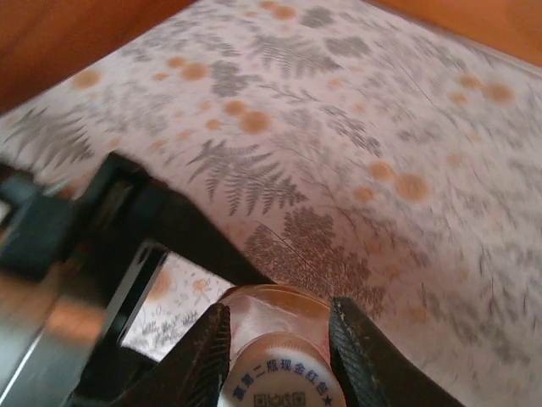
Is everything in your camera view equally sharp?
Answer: No, the dark mechanical part on the left is noticeably blurry, while the printed cap is clearer.
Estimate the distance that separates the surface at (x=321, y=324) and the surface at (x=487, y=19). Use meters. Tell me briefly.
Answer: Close to 0.575 m.
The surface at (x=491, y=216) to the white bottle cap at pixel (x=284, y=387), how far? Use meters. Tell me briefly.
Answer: Straight line: 0.353 m.
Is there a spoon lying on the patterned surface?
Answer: No, there is no spoon in view.
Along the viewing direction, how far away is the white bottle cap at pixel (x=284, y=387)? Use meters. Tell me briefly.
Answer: It's 0.091 m away.
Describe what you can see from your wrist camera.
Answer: A bottle with a pale printed cap is between two black ribbed gripper fingers at the bottom of the view. Behind it is a light surface patterned with grey ferns, leafy plants and orange dots, with orange-brown areas along the top. A blurry dark mechanical part fills the left side.
